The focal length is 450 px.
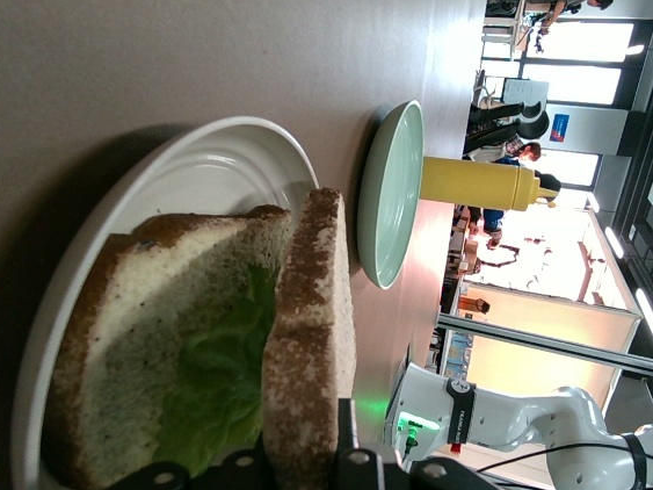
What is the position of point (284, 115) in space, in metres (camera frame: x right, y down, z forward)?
(-0.024, -0.074, 0.261)

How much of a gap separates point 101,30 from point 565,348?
1.541 metres

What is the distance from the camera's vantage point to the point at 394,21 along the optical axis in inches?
17.32

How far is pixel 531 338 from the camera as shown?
1.423m

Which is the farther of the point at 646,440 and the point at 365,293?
the point at 646,440

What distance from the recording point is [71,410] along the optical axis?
0.129m

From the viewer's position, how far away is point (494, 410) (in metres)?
0.823

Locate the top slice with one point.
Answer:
(309,353)

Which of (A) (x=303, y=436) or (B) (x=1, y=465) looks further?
(B) (x=1, y=465)

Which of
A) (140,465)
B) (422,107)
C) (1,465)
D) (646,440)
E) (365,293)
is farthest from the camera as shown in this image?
(646,440)

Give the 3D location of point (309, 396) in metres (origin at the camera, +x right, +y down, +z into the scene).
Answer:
(-0.004, 0.039, 0.115)

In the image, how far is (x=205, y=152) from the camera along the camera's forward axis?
17.7cm

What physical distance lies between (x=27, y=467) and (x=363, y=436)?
0.602 meters

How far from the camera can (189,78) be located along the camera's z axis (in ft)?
0.595

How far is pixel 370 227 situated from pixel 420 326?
2.496 ft

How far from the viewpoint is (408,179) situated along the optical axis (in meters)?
0.558

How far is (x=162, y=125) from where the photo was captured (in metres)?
0.172

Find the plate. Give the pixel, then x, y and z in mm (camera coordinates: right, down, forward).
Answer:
(217, 167), at (-45, -32, 189)

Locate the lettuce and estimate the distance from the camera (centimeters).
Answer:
(224, 370), 18.5 centimeters
